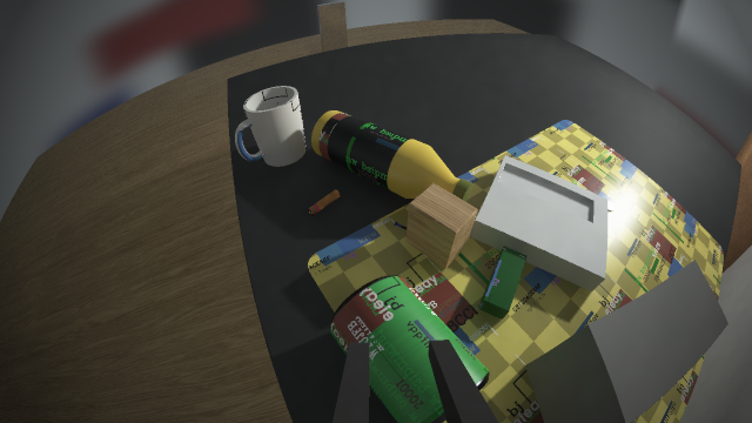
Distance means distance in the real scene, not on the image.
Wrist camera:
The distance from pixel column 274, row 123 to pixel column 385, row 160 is 16 centimetres.
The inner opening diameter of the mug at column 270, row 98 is 7 centimetres.
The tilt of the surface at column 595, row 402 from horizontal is 90°.
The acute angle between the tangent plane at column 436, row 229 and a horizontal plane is 89°.
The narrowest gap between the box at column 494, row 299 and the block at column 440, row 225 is 4 centimetres.
